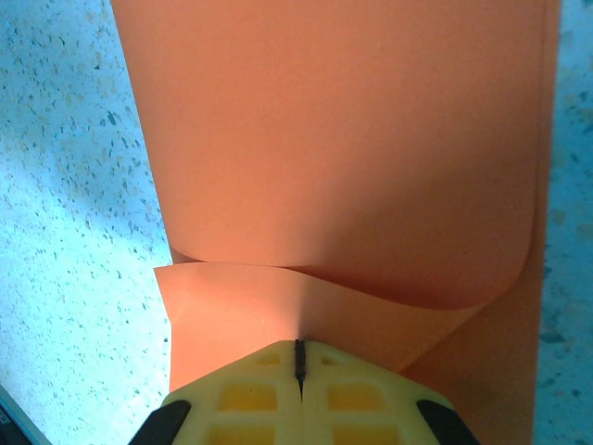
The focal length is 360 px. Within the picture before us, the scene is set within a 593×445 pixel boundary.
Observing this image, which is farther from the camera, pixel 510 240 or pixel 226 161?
pixel 226 161

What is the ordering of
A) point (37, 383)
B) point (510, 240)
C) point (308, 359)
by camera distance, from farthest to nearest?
point (37, 383), point (308, 359), point (510, 240)

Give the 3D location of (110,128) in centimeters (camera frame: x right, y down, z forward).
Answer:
(-6.2, -3.2, 11.9)

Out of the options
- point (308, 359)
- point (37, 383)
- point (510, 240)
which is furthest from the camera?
point (37, 383)

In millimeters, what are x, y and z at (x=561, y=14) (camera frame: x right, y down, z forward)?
(36, -29, 49)

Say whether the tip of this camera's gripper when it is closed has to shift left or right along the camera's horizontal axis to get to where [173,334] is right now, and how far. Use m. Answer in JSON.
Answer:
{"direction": "left", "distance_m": 0.045}

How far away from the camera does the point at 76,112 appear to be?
129 millimetres

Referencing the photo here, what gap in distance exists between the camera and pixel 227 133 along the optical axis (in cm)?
8.8

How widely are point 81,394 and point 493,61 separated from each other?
0.837 ft

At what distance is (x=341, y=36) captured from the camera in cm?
6.6

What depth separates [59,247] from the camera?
6.71 inches

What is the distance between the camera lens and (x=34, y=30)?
0.13 m

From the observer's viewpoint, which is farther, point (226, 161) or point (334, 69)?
point (226, 161)

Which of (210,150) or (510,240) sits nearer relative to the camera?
(510,240)

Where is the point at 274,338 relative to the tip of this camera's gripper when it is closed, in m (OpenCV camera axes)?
(-0.008, -0.004, 0.004)

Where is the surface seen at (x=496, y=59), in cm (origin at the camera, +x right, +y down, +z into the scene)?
(3.0, -2.5, 5.4)

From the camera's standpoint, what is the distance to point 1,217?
0.688 ft

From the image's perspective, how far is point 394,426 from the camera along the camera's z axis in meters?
0.06

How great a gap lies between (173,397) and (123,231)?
0.08 m

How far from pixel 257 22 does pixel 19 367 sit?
33.0 cm

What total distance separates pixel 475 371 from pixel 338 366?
0.087ft

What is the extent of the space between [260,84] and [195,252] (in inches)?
2.11

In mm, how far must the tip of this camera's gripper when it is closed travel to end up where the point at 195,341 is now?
44

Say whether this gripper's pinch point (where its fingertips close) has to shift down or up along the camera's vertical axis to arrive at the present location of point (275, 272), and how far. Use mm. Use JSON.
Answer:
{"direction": "up", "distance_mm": 23}

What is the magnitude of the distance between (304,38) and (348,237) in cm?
4.1

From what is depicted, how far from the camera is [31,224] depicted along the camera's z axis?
18.5 centimetres

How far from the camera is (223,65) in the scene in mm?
83
